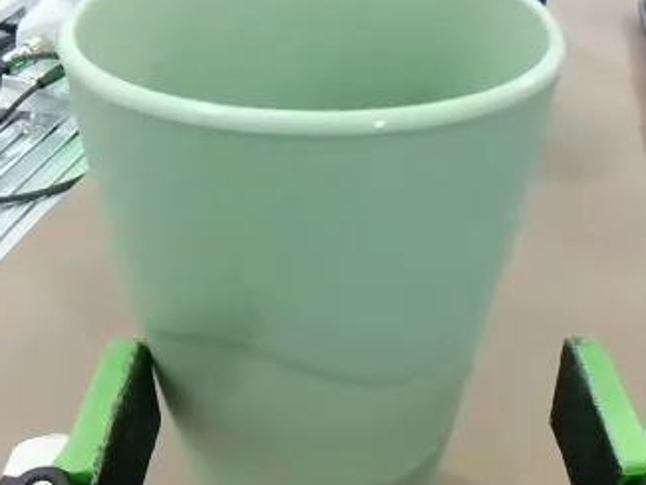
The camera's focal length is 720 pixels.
Operator: The tumbler located at column 315, row 229 to the point at column 317, row 426, how far? Report lengths in mm.
Robot: 47 millimeters
Operator: Quick one: depth of the tumbler located at column 315, row 229? Report lengths in mm.
Robot: 90 millimeters
Operator: Work out how far the point at column 376, row 193 is from the camera's viewpoint. Report lengths in mm.
Robot: 87 millimeters
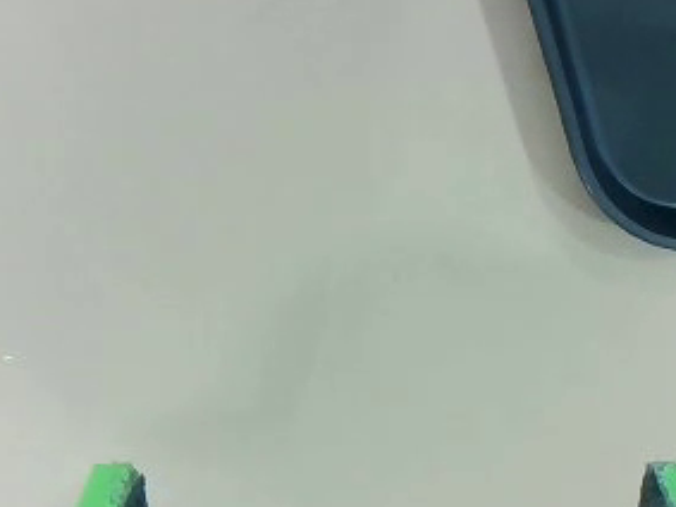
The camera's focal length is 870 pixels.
Operator: The point at column 607, row 123 to the point at column 409, row 27, how far? Report lengths in mm.
Robot: 82 millimeters
Operator: Quick one: depth of the point at column 409, row 27? Report lengths in mm.
Robot: 292 millimeters
Operator: Work out how far the point at column 607, row 123 is from the camera's viewpoint. Report lengths in mm.
Robot: 308 millimeters
